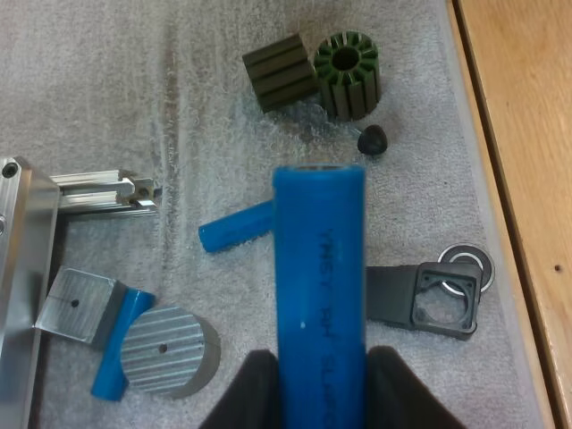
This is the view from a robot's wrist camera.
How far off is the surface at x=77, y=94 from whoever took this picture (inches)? approximately 16.4 inches
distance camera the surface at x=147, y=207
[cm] approximately 36.6 centimeters
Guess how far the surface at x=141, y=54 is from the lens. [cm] approximately 41.8 centimeters
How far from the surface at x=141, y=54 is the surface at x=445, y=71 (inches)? approximately 8.9 inches
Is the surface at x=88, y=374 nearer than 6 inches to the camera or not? no
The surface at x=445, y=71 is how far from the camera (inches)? approximately 14.4 inches
